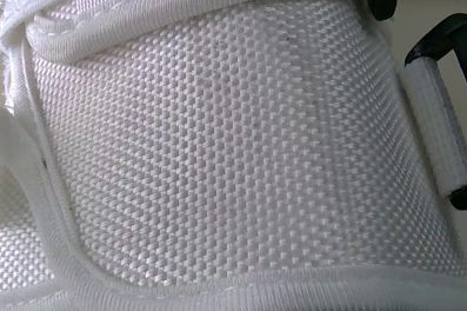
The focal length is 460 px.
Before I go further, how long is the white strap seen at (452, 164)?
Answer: Maybe 2.9 cm.
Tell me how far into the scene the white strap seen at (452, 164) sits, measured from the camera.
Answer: About 9.3 cm from the camera.
